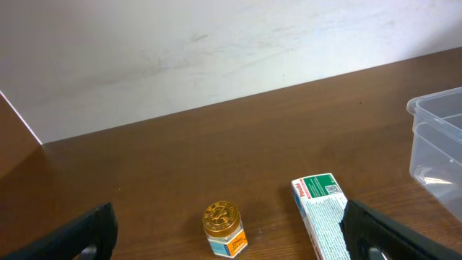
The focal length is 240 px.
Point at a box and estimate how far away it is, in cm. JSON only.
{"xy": [320, 198], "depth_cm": 26.3}
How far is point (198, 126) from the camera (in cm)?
54.8
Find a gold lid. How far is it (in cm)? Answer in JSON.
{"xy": [221, 216], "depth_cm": 24.1}
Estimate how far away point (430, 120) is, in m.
0.237
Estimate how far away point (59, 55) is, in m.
0.561
